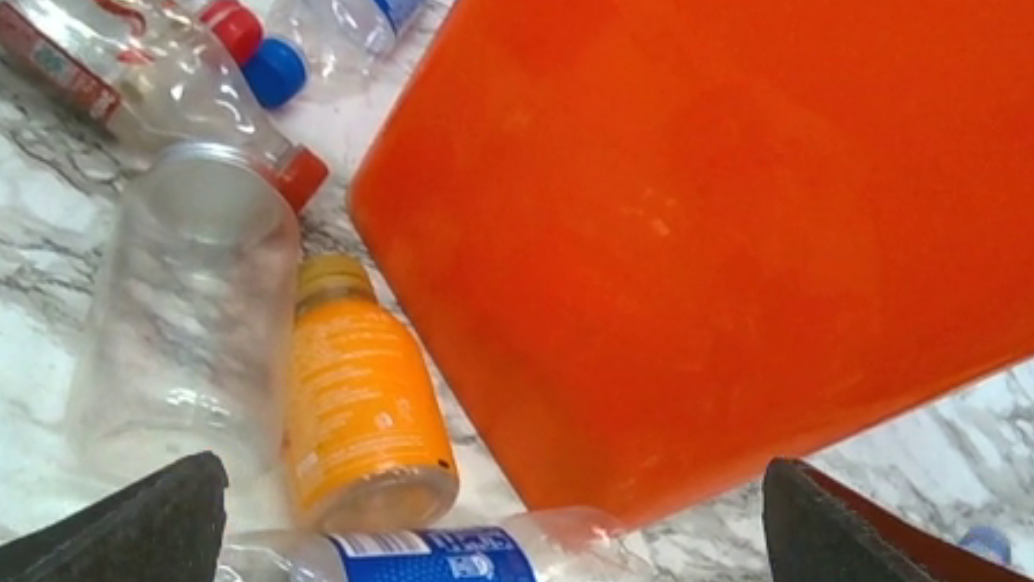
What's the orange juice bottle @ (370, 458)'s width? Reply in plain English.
About 5.4 cm across.
